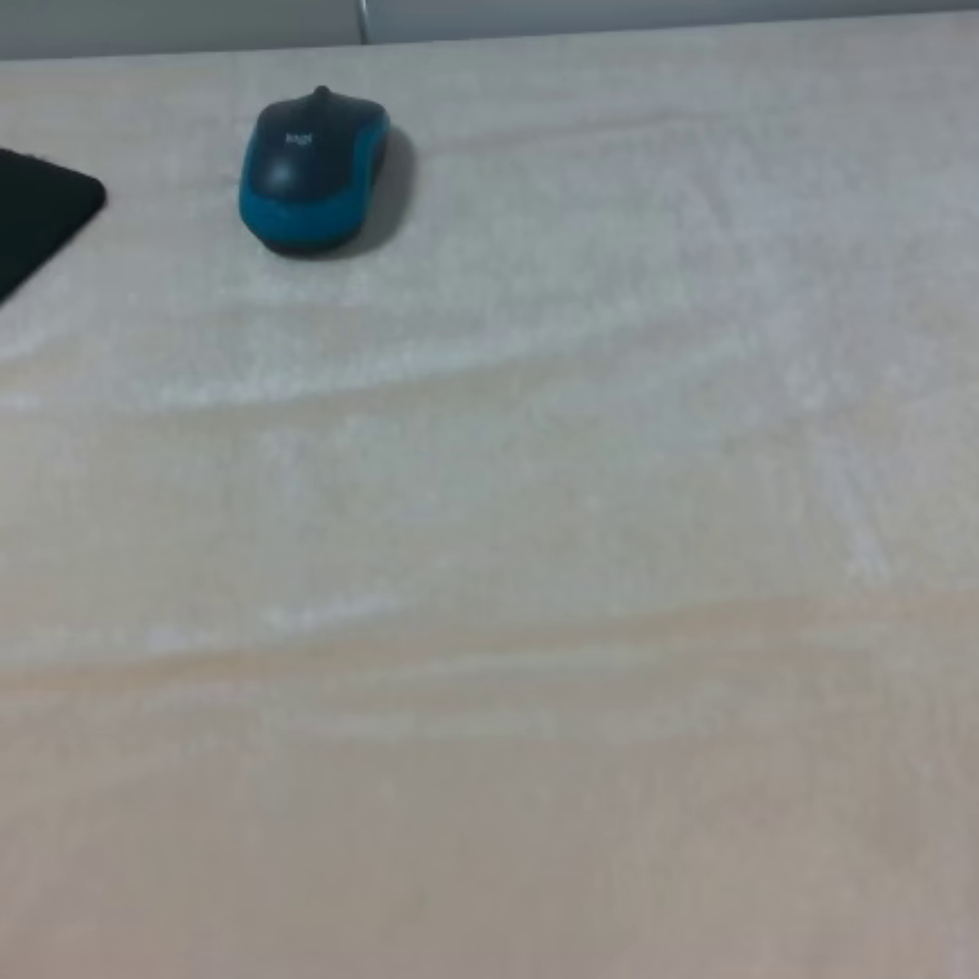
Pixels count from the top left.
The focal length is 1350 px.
Q1. How wide is the mouse where the fingers would close on it? Measure in metres.
A1. Looks like 0.053 m.

